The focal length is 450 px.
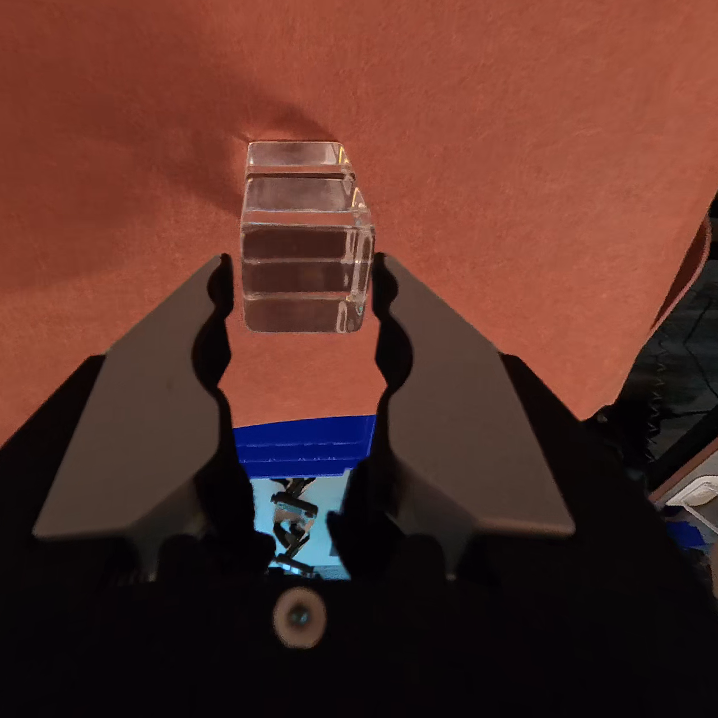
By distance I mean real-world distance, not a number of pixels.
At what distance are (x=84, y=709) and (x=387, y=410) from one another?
0.180 feet

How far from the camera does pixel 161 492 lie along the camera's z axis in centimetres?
6.7

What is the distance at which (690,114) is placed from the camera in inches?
7.15

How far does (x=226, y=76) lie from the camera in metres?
0.146

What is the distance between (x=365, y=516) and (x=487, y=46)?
658 mm

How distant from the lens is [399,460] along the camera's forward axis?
0.245 ft

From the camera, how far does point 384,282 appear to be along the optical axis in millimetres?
125

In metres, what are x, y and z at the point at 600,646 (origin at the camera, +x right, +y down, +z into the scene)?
(0.026, 0.031, 0.058)

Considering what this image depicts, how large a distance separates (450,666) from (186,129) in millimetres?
173

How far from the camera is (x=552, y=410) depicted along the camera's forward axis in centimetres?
8.6

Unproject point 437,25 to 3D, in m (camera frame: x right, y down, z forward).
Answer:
(0.027, -0.117, 0.148)

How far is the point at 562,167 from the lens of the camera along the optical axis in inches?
7.44

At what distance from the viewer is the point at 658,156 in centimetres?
19.1

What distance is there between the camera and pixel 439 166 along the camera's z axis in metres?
0.181

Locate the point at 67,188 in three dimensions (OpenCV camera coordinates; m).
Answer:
(-0.115, -0.067, 0.157)

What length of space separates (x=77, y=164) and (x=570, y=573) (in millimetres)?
190
